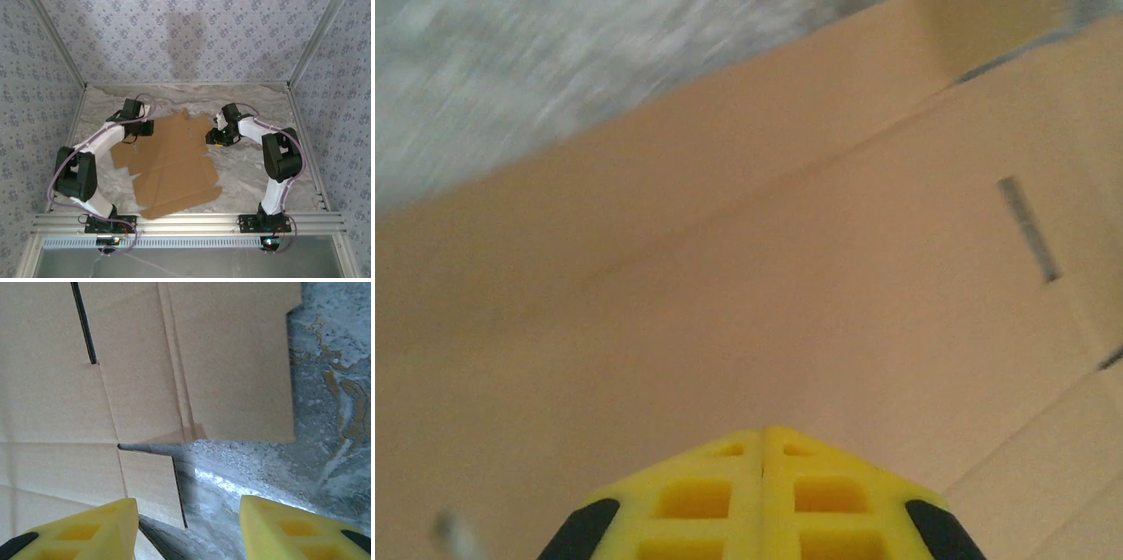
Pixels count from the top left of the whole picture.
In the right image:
depth from camera for the point at (770,49)
Roughly is fine. About 8 inches
Can you tell how far the cardboard at (819,292) is from the camera? Roughly is fine. About 8 inches
Tell me how far into the scene the point at (981,466) sits, measured from the camera. Roughly is fine. About 8 inches
Compute the norm of the vector from the point at (532,78) to the point at (981,466). Roughly is fine. About 10 inches
Measure how far the point at (770,49) and the cardboard at (819,292) are from each other. Roughly is fine. About 4 inches
From where this photo was taken, how far away is the point at (656,333)? Roughly is fine. About 7 inches
